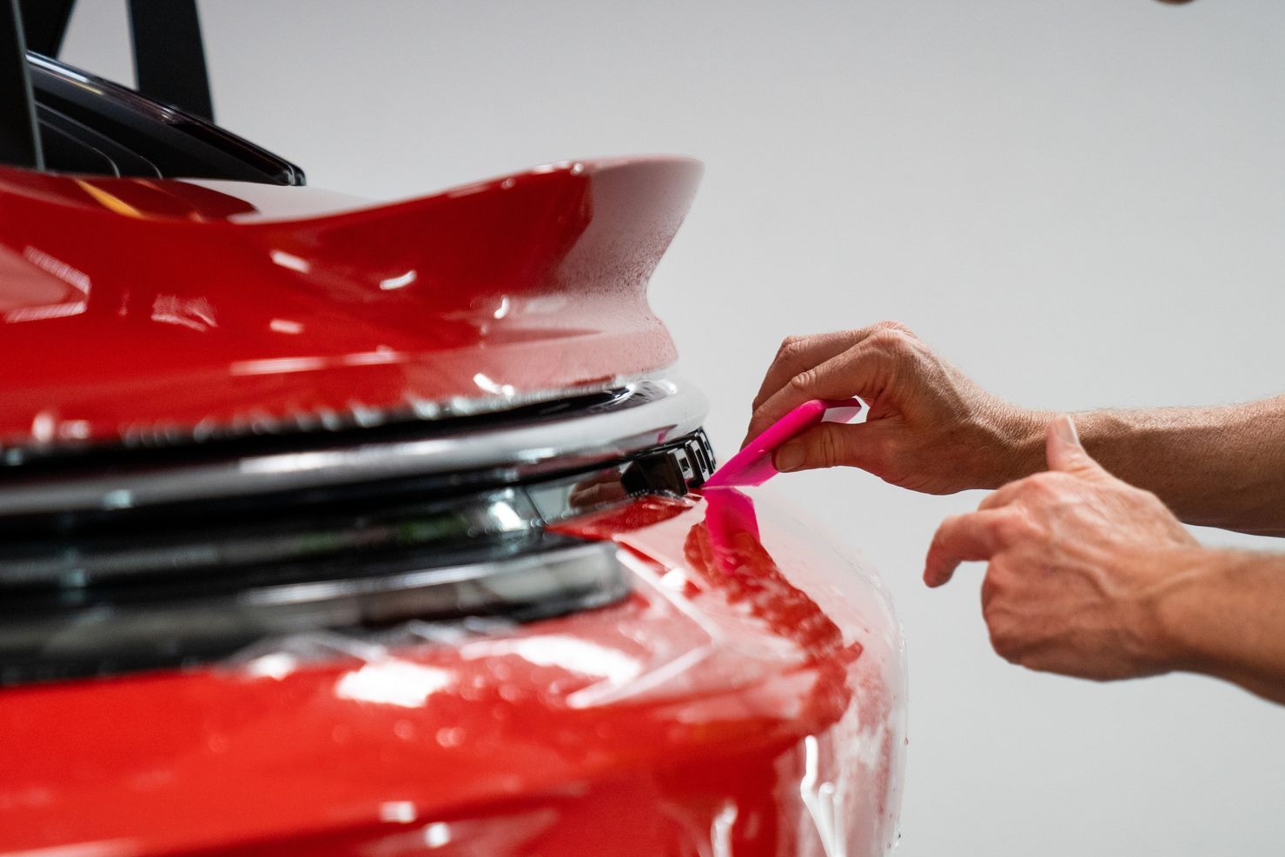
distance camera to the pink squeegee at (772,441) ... 0.847 m.
